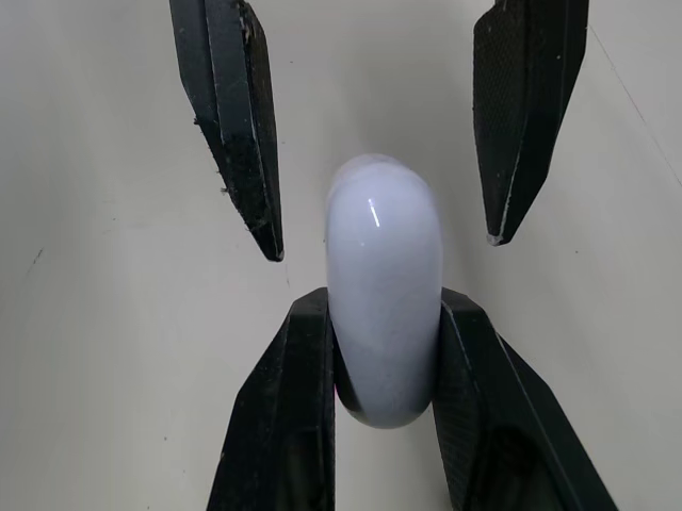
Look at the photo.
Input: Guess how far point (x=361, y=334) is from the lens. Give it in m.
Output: 0.070 m
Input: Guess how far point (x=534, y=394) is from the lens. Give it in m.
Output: 0.062 m
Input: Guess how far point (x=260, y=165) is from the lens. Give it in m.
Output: 0.080 m
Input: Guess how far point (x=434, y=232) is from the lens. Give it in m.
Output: 0.070 m
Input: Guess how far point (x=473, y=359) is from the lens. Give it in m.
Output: 0.065 m
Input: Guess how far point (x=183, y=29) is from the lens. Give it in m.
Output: 0.075 m
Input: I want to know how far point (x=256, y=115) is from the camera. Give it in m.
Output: 0.079 m
